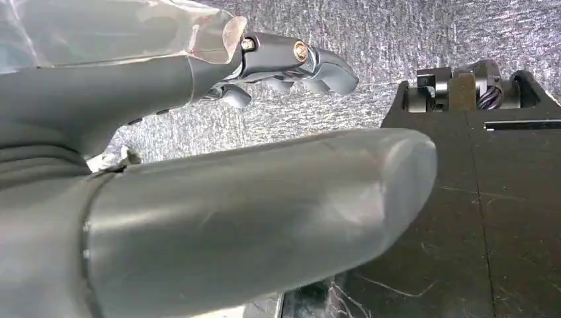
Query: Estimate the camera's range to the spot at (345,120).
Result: Roughly 63.8 cm.
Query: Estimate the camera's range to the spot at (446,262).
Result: Roughly 9.5 cm.
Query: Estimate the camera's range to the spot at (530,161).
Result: Roughly 11.9 cm.
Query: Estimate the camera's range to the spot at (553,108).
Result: Roughly 14.5 cm.
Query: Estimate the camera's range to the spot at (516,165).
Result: Roughly 11.9 cm.
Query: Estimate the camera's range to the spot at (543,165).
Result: Roughly 11.6 cm.
